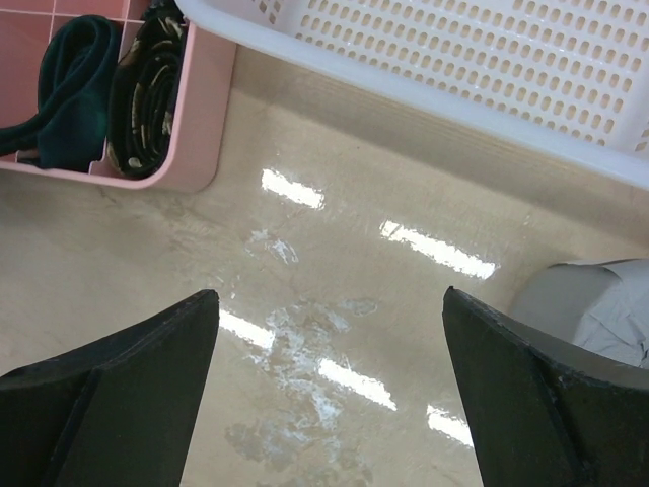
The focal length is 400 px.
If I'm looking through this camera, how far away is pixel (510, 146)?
0.305 m
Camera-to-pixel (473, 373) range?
0.118 m
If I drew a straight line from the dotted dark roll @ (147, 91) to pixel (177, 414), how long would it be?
0.247 m
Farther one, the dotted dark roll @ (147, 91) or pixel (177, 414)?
the dotted dark roll @ (147, 91)
